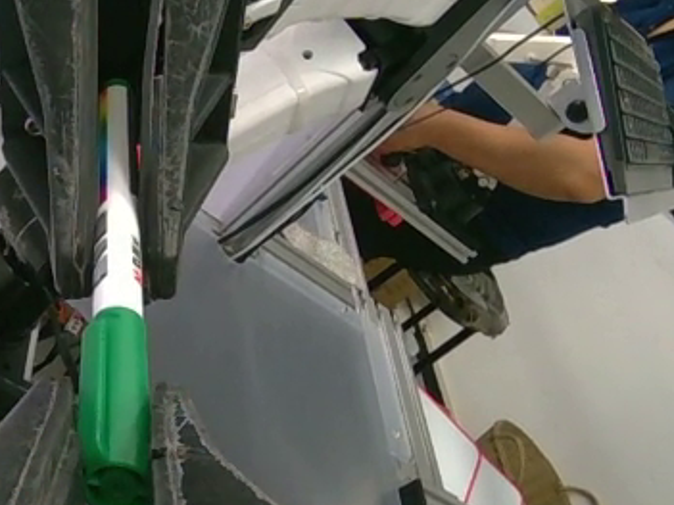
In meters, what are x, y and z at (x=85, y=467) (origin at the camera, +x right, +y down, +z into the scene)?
(-0.038, 0.033, 0.121)

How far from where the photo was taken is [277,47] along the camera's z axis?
1.817 ft

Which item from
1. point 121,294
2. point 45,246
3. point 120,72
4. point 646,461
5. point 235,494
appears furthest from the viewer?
point 646,461

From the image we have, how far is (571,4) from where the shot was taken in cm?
72.1

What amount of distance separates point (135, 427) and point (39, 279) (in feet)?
1.367

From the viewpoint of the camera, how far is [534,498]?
2358 mm

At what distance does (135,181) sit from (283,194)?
674mm

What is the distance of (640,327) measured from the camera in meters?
2.632

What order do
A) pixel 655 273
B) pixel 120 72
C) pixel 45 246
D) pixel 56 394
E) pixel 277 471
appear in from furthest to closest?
1. pixel 655 273
2. pixel 277 471
3. pixel 45 246
4. pixel 120 72
5. pixel 56 394

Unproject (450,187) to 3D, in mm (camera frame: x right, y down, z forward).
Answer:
(185, -110, 1529)

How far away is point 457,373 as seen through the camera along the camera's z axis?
2.883 meters

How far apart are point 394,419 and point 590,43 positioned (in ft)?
1.424

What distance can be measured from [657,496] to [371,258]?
120.6 centimetres

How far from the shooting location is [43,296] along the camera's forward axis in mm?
530

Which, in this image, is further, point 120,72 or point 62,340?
point 62,340

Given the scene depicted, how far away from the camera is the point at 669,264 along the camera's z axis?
105.24 inches

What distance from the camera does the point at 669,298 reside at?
2.625 m

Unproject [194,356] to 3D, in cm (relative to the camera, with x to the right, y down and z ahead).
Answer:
(-12.5, 9.1, 72.4)

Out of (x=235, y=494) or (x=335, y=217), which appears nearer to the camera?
(x=235, y=494)

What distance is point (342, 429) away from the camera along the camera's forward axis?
2.770 ft

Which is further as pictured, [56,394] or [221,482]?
[56,394]

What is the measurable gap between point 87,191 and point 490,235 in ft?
4.871

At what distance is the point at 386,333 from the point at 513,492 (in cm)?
59.6
